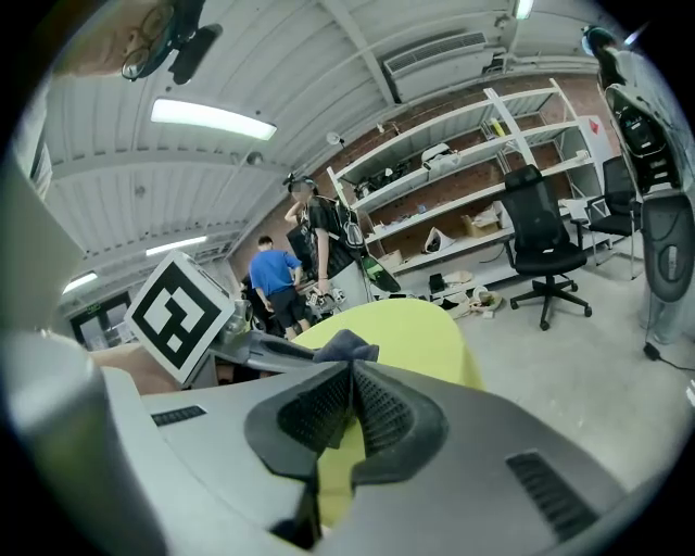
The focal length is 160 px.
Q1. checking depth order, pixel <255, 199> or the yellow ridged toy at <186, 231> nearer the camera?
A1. The camera can't see the yellow ridged toy from here.

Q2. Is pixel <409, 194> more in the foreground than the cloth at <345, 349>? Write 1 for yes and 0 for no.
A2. 0

